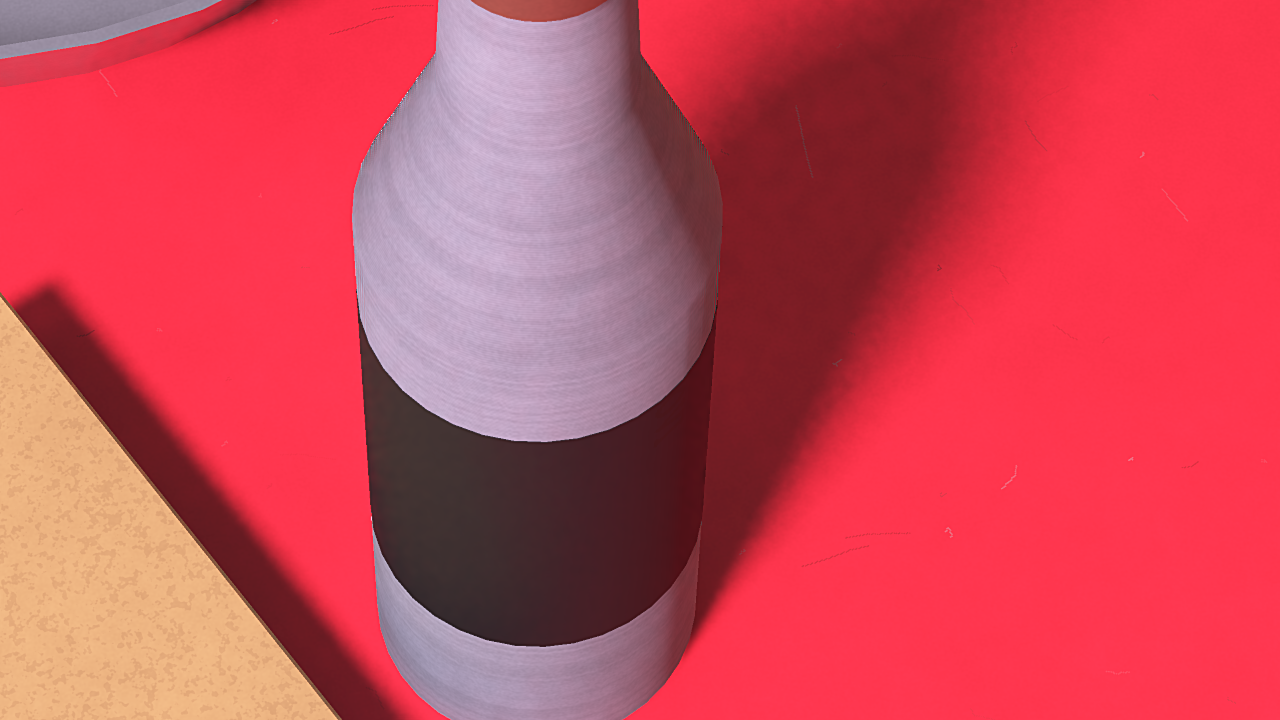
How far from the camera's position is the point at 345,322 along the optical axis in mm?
872

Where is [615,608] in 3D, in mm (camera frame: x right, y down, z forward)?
(-4, 44, 788)

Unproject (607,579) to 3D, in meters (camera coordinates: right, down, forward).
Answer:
(-0.006, 0.038, 0.776)

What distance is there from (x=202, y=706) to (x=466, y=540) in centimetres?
7.3

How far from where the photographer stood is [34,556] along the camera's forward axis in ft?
2.691

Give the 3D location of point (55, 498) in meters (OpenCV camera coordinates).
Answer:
(-0.108, 0.026, 0.826)

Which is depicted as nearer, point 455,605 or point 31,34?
point 455,605

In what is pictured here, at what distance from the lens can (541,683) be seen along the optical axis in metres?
0.806

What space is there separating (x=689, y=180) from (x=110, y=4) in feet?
0.756

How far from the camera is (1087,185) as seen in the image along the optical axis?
0.891 m

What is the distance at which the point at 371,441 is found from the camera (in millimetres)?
770

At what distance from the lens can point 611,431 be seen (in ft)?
2.396

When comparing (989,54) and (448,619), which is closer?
(448,619)

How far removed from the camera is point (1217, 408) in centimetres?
86.6

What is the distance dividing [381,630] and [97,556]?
0.056 m

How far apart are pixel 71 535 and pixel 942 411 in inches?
6.69

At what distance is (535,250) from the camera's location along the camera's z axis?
0.692 m

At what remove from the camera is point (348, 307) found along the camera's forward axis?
873 mm

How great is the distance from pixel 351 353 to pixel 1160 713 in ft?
0.560

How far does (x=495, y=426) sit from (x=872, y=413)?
0.155 meters
